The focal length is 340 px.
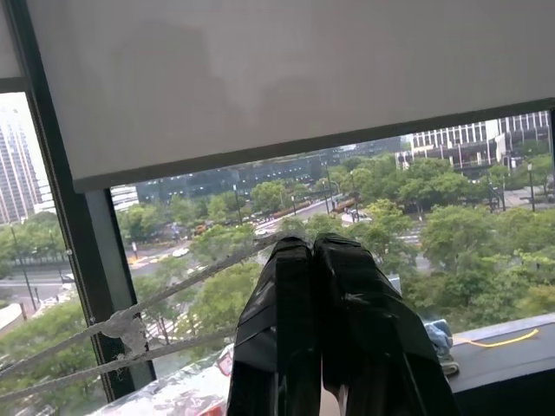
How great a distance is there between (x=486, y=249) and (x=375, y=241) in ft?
1.05

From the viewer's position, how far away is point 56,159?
0.70 meters

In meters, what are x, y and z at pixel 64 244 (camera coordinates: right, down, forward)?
(-0.451, 0.065, 0.766)

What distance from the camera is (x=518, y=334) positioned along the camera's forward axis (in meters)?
0.84

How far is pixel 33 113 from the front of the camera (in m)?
0.67

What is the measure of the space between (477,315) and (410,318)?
1076 millimetres

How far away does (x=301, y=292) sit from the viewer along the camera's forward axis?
0.228 feet

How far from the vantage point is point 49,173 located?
70.9 cm

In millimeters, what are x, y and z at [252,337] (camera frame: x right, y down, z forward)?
(-3, 22, 63)

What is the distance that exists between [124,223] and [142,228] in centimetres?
4.4

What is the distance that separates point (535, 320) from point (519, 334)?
0.07 metres

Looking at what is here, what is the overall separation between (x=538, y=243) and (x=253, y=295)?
1.15m

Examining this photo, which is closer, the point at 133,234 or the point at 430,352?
the point at 430,352

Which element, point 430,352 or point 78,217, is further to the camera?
point 78,217

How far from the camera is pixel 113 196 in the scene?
32.03 inches

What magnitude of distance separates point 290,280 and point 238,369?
0.069 feet

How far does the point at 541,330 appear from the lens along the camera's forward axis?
84.2 cm

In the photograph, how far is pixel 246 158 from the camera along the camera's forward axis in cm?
75.8

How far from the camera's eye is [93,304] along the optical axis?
763 mm

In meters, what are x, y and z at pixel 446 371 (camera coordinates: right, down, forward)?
(0.405, 0.352, 0.769)
